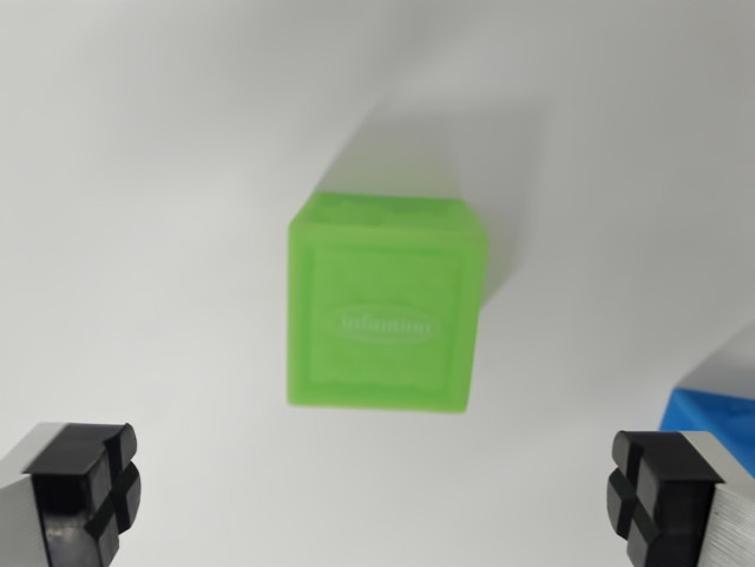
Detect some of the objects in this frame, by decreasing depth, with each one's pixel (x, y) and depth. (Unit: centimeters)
blue block: [730, 419]; 21.0 cm
green block: [385, 293]; 16.7 cm

